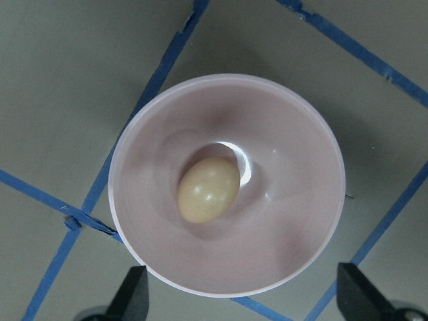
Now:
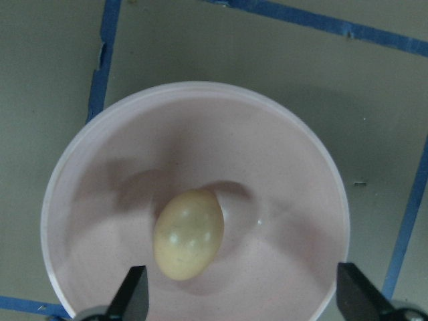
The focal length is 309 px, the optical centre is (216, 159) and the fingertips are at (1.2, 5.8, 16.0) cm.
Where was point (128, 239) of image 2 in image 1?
[159, 177]
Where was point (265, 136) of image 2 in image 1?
[297, 135]
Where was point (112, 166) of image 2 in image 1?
[169, 120]
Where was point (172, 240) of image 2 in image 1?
[197, 190]
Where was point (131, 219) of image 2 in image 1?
[166, 163]
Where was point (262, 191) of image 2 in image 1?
[275, 176]
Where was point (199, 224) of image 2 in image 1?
[221, 185]
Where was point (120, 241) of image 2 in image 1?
[153, 177]
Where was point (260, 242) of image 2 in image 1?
[258, 214]
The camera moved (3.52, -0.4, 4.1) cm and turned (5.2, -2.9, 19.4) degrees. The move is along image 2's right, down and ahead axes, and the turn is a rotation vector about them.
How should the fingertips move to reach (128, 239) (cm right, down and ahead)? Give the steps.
Match in image 1: (159, 177)
Lens distortion: small
Without the rotation = (159, 177) rotated by (-5.2, 2.9, -19.4) degrees = (188, 220)
Disparity in x = 188 - 128 = 60 px
Pixels from centre = 188 - 216 = -28 px
Depth = (focal length * move right - pixels from centre * move ahead) / disparity = (309 * 3.52 - (-28) * 4.1) / 60 = (1087.68 - (-114.8)) / 60 = 1202.48 / 60 = 20.0 cm
Right of the camera = (x - centre x) * depth / focal length = (128 - 216) * 20.0 / 309 = -5.7 cm
Down from the camera = (y - centre y) * depth / focal length = (239 - 159) * 20.0 / 309 = 5.2 cm
Offset = (right, down, depth) - fingertips = (-5.7, 5.2, 20.0) - (1.2, 5.8, 16.0) = (-6.9, -0.6, 4.0) cm
Would closing now pinch that exact spot? no
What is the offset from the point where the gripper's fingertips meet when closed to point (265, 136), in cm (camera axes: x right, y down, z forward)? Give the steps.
Match in image 1: (297, 135)
Lens distortion: small
Without the rotation = (297, 135) rotated by (-5.2, 2.9, -19.4) degrees = (305, 134)
Disparity in x = 305 - 265 = 40 px
Pixels from centre = 305 - 216 = 89 px
Depth = (focal length * move right - pixels from centre * move ahead) / disparity = (309 * 3.52 - 89 * 4.1) / 40 = (1087.68 - 364.9) / 40 = 722.78 / 40 = 18.1 cm
Right of the camera = (x - centre x) * depth / focal length = (265 - 216) * 18.1 / 309 = 2.9 cm
Down from the camera = (y - centre y) * depth / focal length = (136 - 159) * 18.1 / 309 = -1.3 cm
Offset = (right, down, depth) - fingertips = (2.9, -1.3, 18.1) - (1.2, 5.8, 16.0) = (1.7, -7.1, 2.1) cm
Would closing now pinch that exact spot? no
